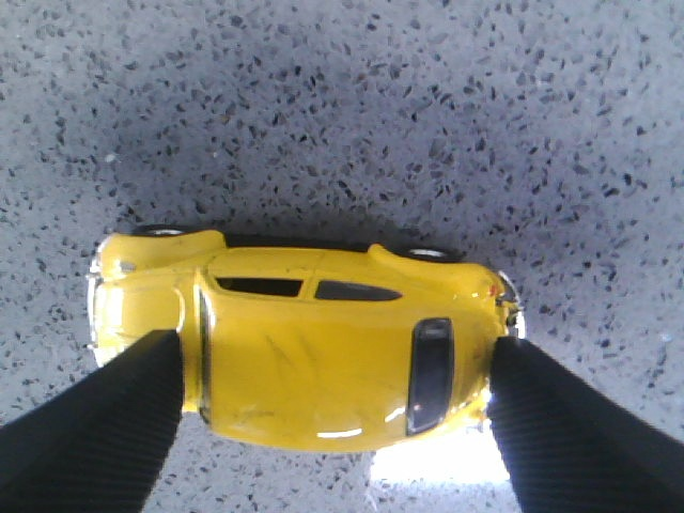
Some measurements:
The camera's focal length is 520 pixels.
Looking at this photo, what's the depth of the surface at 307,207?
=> The z-distance from the camera to the surface at 307,207 is 5.6 inches.
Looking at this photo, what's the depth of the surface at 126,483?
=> The z-distance from the camera to the surface at 126,483 is 3.5 inches.
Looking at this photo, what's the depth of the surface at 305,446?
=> The z-distance from the camera to the surface at 305,446 is 4.3 inches.
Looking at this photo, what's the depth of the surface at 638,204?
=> The z-distance from the camera to the surface at 638,204 is 5.1 inches.
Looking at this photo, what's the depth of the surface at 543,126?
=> The z-distance from the camera to the surface at 543,126 is 5.1 inches.
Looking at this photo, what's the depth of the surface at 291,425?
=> The z-distance from the camera to the surface at 291,425 is 4.3 inches.
